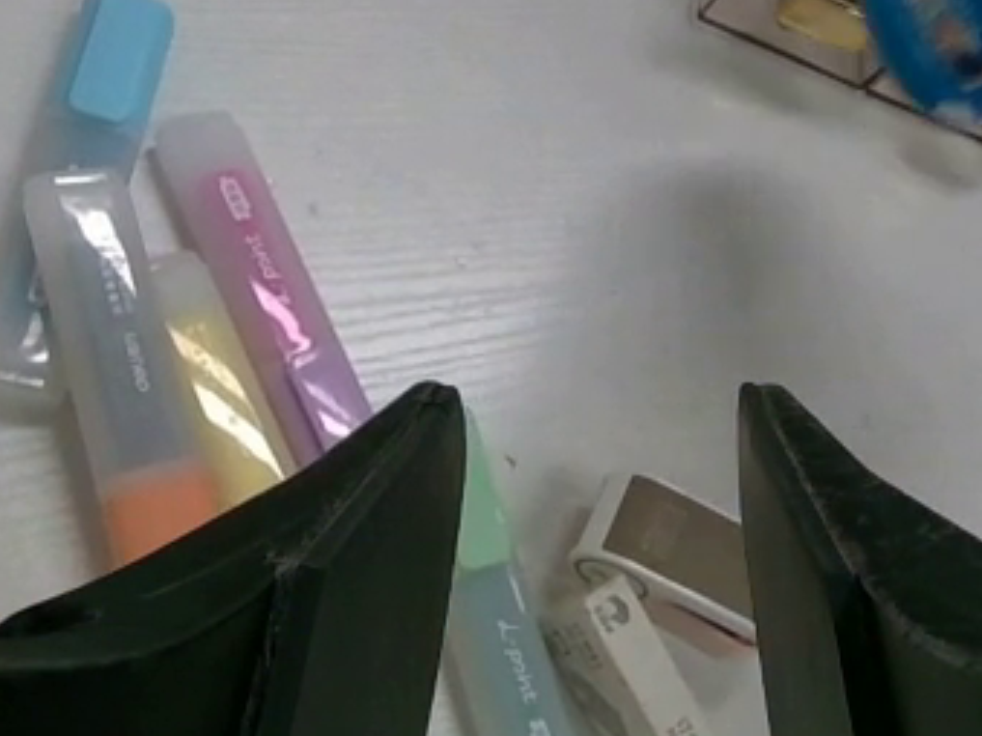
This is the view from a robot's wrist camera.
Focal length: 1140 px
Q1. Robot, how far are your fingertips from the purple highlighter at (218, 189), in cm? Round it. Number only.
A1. 18

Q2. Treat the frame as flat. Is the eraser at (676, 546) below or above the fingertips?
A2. Below.

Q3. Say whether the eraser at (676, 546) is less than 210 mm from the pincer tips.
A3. Yes.

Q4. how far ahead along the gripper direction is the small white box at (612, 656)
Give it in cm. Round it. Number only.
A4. 2

